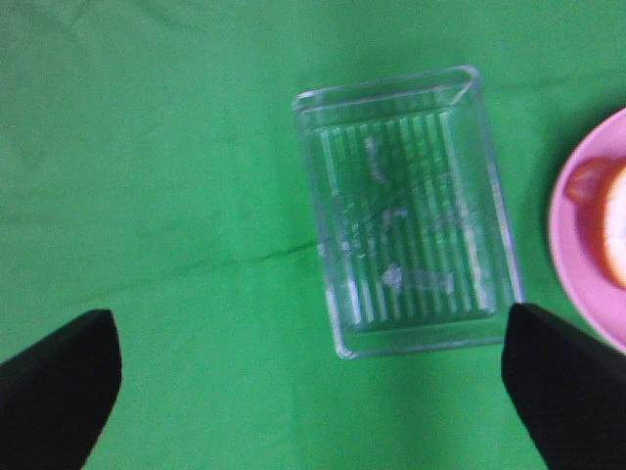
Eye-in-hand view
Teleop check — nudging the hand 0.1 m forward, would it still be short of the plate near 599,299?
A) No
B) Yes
B

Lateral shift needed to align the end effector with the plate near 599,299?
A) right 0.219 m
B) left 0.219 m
A

